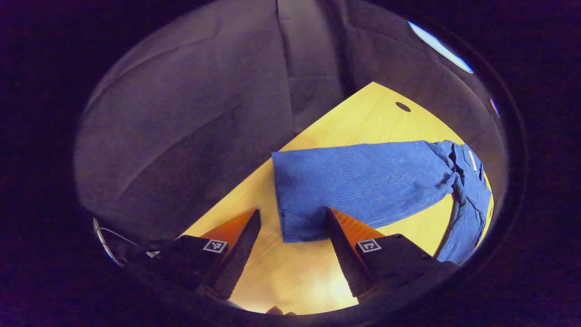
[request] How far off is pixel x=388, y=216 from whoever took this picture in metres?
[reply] 0.140 metres
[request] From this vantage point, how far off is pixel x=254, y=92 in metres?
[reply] 0.499 metres
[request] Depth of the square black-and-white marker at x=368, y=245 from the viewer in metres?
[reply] 0.066 metres
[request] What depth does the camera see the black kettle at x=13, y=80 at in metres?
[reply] Not in frame
